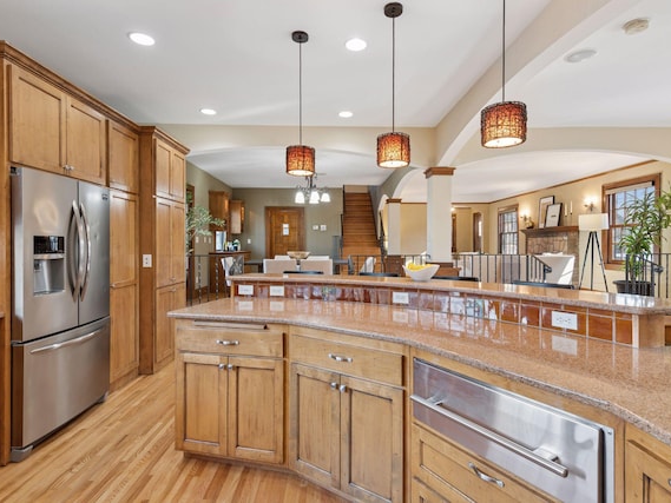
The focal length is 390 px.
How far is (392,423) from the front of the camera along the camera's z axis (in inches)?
65.6

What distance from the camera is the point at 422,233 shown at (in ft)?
45.2

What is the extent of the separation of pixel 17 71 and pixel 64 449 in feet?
7.50

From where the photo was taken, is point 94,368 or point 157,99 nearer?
point 94,368

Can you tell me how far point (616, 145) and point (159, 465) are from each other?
6.00 metres

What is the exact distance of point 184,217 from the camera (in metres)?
4.52

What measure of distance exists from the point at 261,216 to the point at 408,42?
8.45 m

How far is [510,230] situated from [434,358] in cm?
1139

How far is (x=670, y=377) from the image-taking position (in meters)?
1.10

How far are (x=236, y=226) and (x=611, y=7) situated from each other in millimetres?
8871

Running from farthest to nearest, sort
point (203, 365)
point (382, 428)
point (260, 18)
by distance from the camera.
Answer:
1. point (260, 18)
2. point (203, 365)
3. point (382, 428)

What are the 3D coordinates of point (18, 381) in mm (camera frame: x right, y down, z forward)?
(-1840, 754, 2317)

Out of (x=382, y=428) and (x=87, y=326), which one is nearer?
(x=382, y=428)

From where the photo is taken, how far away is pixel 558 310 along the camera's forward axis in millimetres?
1716

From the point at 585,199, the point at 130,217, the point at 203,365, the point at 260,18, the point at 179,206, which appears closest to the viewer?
the point at 203,365

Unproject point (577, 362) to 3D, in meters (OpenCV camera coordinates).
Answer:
(0.80, 0.37, 1.26)

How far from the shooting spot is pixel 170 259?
411 cm

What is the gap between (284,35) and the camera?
2.86 meters

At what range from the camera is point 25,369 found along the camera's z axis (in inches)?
92.0

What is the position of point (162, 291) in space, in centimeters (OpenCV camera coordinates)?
(-171, 40, 390)

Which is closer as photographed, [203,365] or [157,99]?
[203,365]

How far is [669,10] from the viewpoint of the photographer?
8.08 feet

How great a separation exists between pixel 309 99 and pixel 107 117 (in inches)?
73.2
